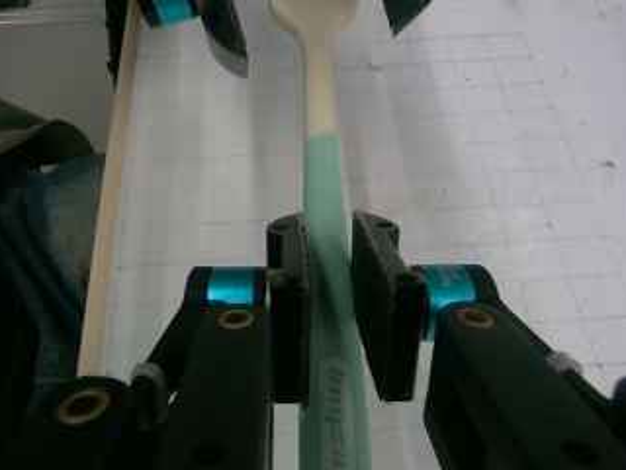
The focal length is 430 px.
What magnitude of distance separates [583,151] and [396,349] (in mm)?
217

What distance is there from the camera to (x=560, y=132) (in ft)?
0.790

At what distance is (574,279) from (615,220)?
0.042 meters

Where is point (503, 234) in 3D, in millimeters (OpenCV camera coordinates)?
(93, 0, 215)

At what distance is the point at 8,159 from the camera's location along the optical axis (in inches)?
13.35

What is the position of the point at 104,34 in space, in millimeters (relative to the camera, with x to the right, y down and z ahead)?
(-589, -567, 1156)

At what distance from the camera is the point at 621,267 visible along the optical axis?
0.209 metres

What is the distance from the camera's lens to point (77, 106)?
1.064 meters

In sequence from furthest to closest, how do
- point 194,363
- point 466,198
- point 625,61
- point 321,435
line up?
point 625,61 → point 466,198 → point 321,435 → point 194,363

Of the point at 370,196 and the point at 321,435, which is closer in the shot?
the point at 321,435

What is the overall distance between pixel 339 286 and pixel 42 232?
0.287 meters

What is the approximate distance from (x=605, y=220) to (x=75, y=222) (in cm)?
32.5

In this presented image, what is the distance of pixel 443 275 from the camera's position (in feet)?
0.253

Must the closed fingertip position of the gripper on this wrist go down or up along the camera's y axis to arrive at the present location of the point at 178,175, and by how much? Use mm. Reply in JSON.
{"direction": "up", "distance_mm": 38}

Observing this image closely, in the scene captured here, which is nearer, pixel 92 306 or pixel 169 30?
pixel 92 306

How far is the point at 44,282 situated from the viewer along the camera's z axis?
283 millimetres

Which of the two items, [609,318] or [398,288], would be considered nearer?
[398,288]

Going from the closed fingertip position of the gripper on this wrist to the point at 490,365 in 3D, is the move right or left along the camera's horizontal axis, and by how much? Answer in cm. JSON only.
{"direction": "right", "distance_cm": 2.2}

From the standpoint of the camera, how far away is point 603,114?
0.808 ft

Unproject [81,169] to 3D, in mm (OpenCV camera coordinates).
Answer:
(-188, -53, 332)

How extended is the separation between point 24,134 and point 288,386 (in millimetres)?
375

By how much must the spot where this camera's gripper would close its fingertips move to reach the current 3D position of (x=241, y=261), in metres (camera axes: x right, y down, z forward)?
(-0.037, 0.007, 0.093)

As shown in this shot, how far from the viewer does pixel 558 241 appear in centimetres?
21.4

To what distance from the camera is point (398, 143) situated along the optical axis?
23.6 cm

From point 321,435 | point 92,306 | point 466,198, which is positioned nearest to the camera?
point 321,435

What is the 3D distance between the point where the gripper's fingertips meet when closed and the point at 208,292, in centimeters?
4.3

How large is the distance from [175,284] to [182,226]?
0.031 meters
